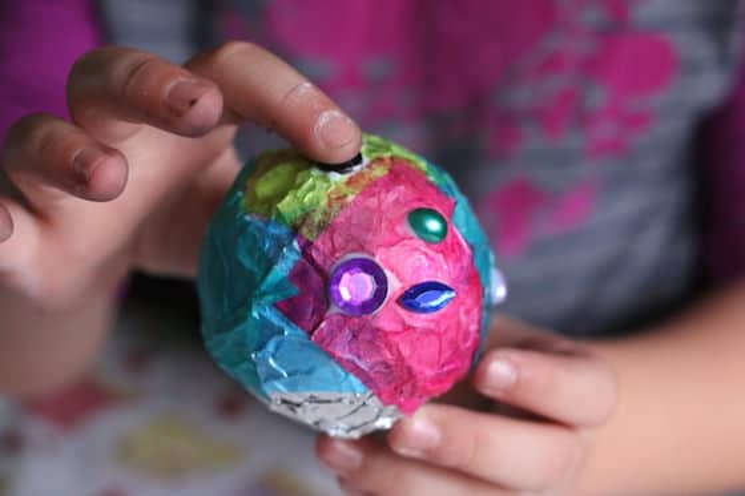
need width of the decorated ball ornament at pixel [347, 285]
Give it in mm. Answer: The span of the decorated ball ornament at pixel [347, 285] from edge to edge is 65 mm.
How far off is the decorated ball ornament at pixel [347, 285] from whoever took this picture? Give it in mm. Answer: From where the picture was taken, the decorated ball ornament at pixel [347, 285] is about 263 mm away.
